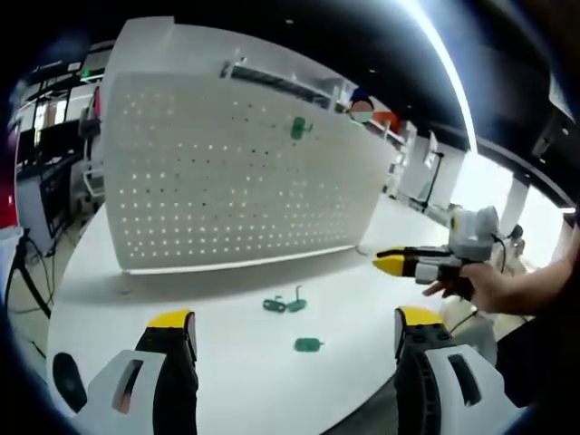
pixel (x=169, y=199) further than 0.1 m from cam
Yep.
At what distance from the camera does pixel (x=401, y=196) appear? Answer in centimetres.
Approx. 200.1 cm.
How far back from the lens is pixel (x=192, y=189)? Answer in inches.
Approx. 11.6 in.
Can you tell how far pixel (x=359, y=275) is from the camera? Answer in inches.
Approx. 20.1 in.
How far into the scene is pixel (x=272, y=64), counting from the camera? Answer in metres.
Approx. 2.194 m.
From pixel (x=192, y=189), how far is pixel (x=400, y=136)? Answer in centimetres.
Approx. 501.3 cm.
